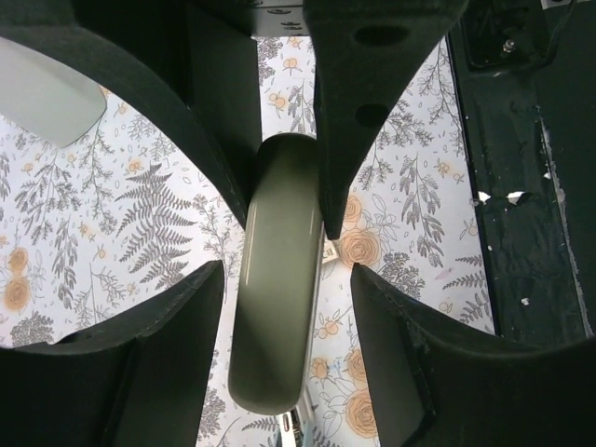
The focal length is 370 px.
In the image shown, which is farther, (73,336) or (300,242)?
(300,242)

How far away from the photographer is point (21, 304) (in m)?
0.434

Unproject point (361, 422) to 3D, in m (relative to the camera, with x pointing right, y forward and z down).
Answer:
(0.063, 0.322, 0.174)

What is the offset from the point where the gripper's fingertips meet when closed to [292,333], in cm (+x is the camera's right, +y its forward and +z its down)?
(0.2, -2.2, 1.9)

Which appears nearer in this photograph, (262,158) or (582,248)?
(262,158)

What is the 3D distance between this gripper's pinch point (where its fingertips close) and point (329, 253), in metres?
0.191

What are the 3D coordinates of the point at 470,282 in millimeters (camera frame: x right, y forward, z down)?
(158, 319, 49)

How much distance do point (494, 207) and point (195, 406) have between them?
1.030ft

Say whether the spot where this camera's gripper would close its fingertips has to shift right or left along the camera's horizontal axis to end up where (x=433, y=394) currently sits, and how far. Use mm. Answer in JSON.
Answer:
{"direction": "right", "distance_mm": 27}

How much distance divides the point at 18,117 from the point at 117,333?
17.28 inches

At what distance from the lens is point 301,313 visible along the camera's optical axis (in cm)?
12.8

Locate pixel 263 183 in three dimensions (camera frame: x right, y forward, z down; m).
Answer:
(-0.010, 0.136, -0.016)

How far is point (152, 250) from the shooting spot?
0.402 metres

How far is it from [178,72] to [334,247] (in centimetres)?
26.7

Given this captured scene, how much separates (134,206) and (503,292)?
1.268 ft

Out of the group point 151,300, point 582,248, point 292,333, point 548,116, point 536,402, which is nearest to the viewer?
point 536,402

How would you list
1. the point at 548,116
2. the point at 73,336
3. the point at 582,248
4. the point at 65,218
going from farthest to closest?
1. the point at 65,218
2. the point at 548,116
3. the point at 582,248
4. the point at 73,336

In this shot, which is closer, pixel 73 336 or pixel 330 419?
pixel 73 336

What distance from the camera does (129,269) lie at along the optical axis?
15.96 inches

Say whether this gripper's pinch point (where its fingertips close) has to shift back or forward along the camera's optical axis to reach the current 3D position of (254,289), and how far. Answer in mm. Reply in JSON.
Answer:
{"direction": "back", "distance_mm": 19}

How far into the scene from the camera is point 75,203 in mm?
439

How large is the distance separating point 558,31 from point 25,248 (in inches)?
24.59

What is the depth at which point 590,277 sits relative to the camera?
11.67 inches

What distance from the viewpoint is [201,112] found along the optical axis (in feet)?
0.314

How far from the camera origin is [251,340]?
5.06 inches

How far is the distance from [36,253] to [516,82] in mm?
558

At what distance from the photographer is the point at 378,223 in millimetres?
348
